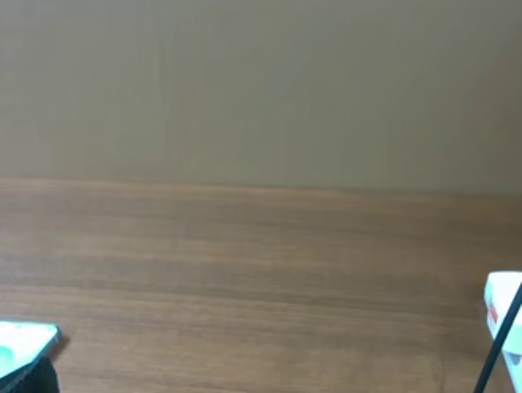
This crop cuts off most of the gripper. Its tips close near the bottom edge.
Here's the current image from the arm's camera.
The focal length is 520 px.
Operator: In this image, how far are the gripper's fingertips from the phone near [2, 346]?
Robot: 0.355 m.
